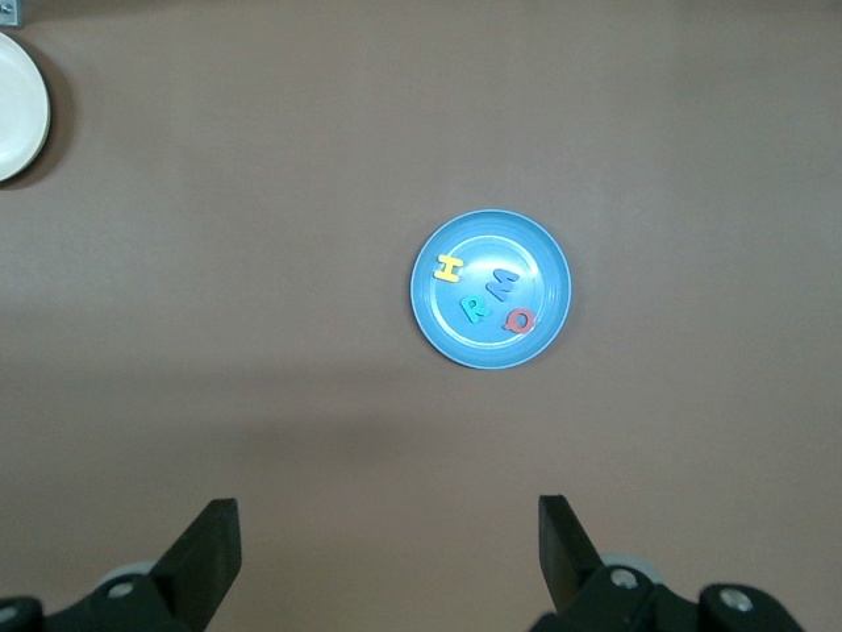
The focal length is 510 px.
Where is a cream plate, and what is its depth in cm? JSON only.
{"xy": [24, 102], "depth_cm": 64.4}
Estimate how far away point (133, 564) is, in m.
0.68
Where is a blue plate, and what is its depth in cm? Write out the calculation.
Position in the image: (490, 289)
Edge pixels: (411, 289), (570, 289)
Size in pixels = 570 - 411 = 159 px
True size ≈ 19.7 cm
Distance = focal length * true size / size in pixels = 510 * 19.7 / 159 = 63.2 cm
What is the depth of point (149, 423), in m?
0.67
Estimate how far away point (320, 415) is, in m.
0.67
